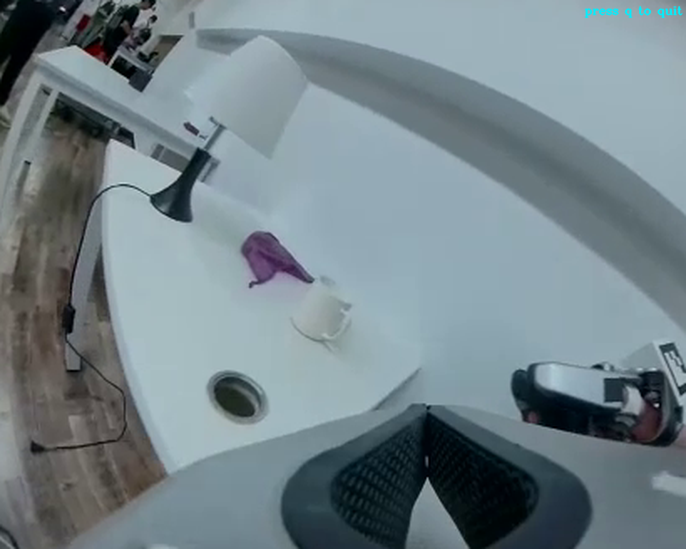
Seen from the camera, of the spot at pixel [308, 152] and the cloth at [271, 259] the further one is the spot at pixel [308, 152].
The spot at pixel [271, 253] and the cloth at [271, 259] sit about 2 cm from each other.
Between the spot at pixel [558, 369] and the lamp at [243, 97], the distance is 56 cm.
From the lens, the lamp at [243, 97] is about 39 cm away.
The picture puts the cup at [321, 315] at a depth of 43 cm.
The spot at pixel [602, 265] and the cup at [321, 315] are 68 cm apart.
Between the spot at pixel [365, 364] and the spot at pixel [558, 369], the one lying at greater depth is the spot at pixel [365, 364].
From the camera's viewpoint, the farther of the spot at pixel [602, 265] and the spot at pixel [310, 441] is the spot at pixel [602, 265].
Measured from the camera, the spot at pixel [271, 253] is 61 cm away.
